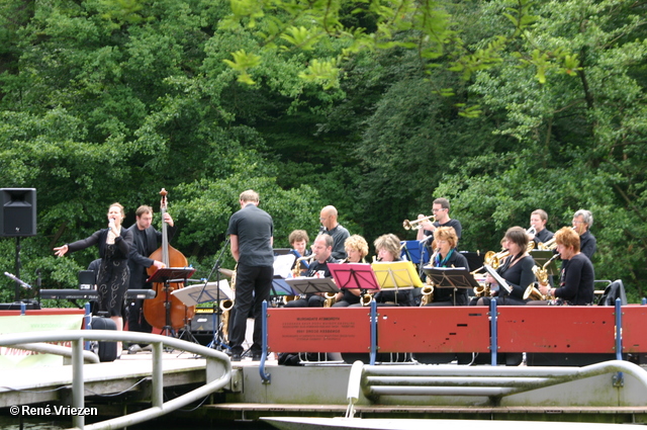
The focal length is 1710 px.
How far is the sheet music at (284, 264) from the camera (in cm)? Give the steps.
Opposite edges: (284, 254), (284, 278)
Real size ≈ 29.3 cm
Size in the image = 278 - 254 = 24 px
Depth = focal length * real size / size in the image = 1710 * 29.3 / 24 = 2087.6 cm
